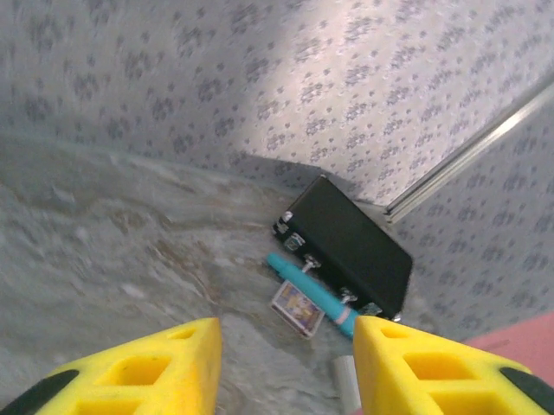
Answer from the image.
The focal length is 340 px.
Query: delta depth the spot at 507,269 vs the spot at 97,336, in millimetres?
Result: Something like 349 mm.
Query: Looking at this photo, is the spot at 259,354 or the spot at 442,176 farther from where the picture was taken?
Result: The farther one is the spot at 442,176.
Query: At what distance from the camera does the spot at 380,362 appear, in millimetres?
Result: 68 mm from the camera.
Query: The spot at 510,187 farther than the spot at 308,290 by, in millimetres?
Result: It's 178 mm deeper.
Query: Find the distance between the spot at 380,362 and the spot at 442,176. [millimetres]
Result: 954 mm or so.
